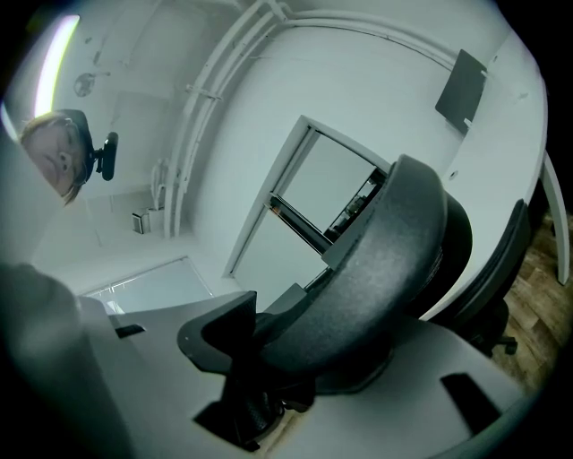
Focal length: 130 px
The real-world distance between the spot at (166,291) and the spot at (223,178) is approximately 1.57 metres.
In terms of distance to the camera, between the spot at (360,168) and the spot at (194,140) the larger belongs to the spot at (194,140).
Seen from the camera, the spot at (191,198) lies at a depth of 1.90 metres.
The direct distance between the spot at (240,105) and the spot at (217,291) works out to 2.27 metres.
